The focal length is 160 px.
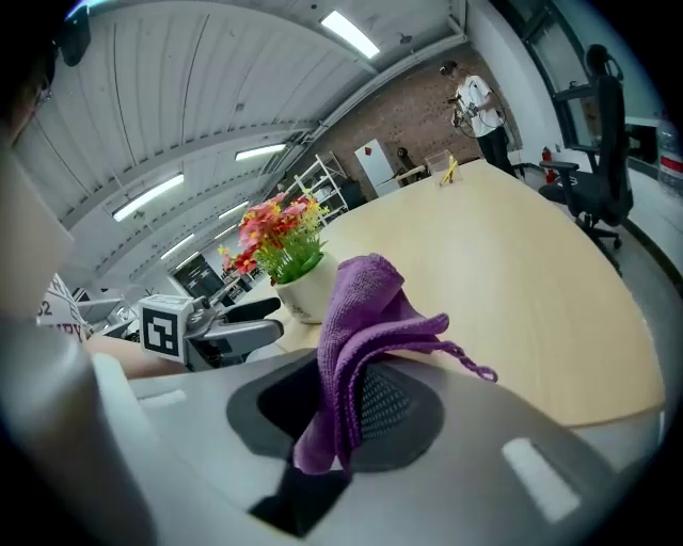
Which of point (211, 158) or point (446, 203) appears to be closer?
point (446, 203)

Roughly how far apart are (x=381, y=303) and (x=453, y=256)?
0.180 meters

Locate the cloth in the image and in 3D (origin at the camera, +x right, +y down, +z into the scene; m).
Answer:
(358, 319), at (0.012, 0.028, 0.088)

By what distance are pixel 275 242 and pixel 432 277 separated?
0.221 metres

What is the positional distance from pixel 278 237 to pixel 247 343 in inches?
5.67

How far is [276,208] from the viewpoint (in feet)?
0.706

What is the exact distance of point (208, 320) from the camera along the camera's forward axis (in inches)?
7.24

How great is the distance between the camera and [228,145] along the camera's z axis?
220.8cm

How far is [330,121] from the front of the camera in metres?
3.035

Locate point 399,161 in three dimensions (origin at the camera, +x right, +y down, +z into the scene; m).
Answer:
(1.434, -2.500, 3.135)

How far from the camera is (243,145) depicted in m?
2.604

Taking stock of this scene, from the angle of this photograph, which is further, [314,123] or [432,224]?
[314,123]

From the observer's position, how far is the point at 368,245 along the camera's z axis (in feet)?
1.365

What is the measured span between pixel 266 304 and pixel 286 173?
589.6 centimetres

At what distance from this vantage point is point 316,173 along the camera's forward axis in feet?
14.217

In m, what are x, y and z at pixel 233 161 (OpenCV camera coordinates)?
(-2.487, -2.624, 3.030)

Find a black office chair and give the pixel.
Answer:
(598, 160)

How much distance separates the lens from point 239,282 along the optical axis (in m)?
2.283
